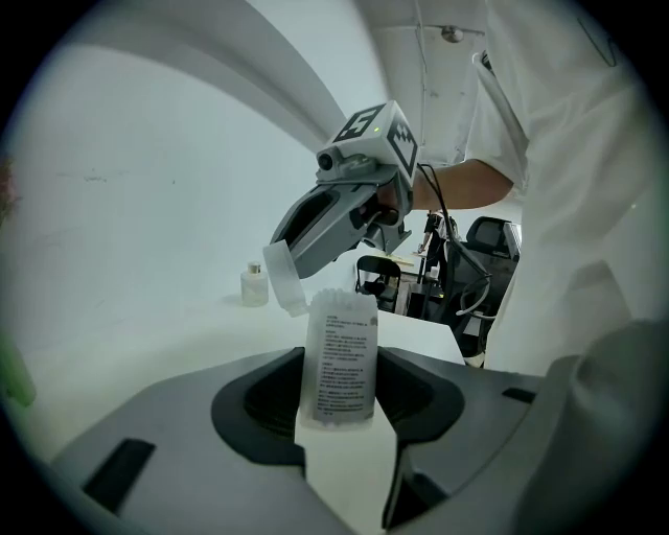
**Where along the depth axis is the spot at [388, 154], counting from the camera, in centimetres? A rough figure will do. Reply in plain English.**
The spot at [388, 154] sits about 11 cm away.

**Where along the depth axis is the spot at [330, 229], counting from the camera, in centimetres? A rough figure will do. Reply in plain English.**
The spot at [330, 229] sits about 11 cm away.

**Where along the depth axis is the spot at [277, 221], counting from the camera, in centimetres? A rough figure will do. Reply in plain English.**
The spot at [277, 221] sits about 56 cm away.

**Where along the depth axis is the spot at [308, 284], counting from the camera, in centimetres? A rough figure will do. Reply in plain English.**
The spot at [308, 284] sits about 85 cm away.

**Where along the depth axis is the spot at [316, 390], counting from the camera, in centimetres? A rough figure will do. Reply in plain English.**
The spot at [316, 390] sits about 7 cm away.

**Where along the depth axis is the spot at [407, 304], counting from the camera, in centimetres? A rough figure will do. Reply in plain English.**
The spot at [407, 304] sits about 161 cm away.

**The spot at [217, 163] is how far from the camera, in centimetres? A rough figure will do. Reply in plain English.**
That's 31 cm.

**how far between the spot at [316, 390] and the spot at [217, 163]
Measure in centimetres. A rough figure will do. Reply in plain English.**
I'd say 51 cm.

